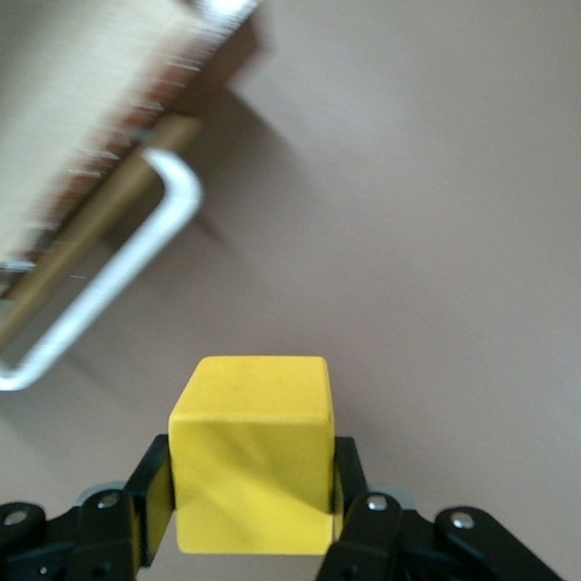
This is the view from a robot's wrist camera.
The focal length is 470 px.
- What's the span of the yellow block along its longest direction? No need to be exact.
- 3 inches
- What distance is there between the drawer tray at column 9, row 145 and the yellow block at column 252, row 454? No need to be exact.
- 10 inches
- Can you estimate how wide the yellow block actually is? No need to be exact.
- 2 inches
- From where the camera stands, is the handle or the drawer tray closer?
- the handle
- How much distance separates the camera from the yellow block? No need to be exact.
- 5 inches
